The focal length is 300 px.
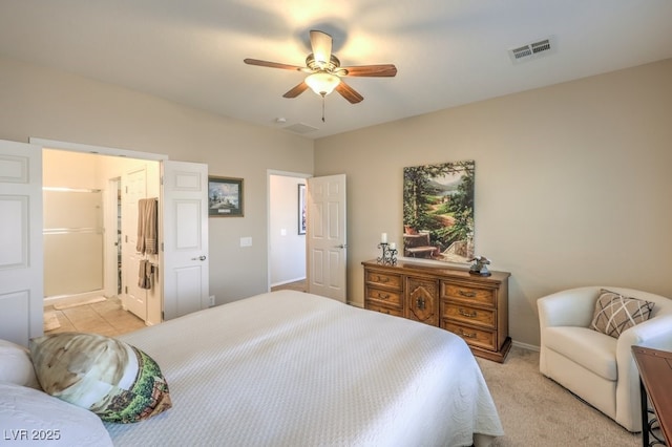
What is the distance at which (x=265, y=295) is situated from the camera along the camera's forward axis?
2670 mm

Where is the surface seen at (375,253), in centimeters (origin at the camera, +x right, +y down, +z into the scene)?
(57, 44, 437)

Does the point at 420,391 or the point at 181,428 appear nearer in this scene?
the point at 181,428

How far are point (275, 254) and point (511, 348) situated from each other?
4303mm

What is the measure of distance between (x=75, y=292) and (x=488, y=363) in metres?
6.18

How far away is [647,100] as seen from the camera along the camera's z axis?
102 inches

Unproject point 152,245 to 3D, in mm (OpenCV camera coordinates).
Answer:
(-2194, 258, 3584)

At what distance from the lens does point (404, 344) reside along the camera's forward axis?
1.67 meters

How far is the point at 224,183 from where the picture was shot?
3969 mm

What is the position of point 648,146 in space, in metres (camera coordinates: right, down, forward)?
(2.69, -0.67, 2.58)

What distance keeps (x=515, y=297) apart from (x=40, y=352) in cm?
371

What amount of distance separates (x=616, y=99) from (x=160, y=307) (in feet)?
16.7

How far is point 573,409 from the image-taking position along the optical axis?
7.09 feet

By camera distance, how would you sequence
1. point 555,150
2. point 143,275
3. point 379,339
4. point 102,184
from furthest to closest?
1. point 102,184
2. point 143,275
3. point 555,150
4. point 379,339

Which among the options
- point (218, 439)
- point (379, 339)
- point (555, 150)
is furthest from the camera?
point (555, 150)

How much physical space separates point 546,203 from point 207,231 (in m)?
3.78

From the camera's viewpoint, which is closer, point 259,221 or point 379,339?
point 379,339

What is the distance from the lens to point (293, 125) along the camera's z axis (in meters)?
4.28

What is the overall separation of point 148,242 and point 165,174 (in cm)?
91

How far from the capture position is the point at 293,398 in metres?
1.22

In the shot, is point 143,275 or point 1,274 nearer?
point 1,274

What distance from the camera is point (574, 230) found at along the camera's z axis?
289 cm

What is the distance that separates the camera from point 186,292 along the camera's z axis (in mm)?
3508
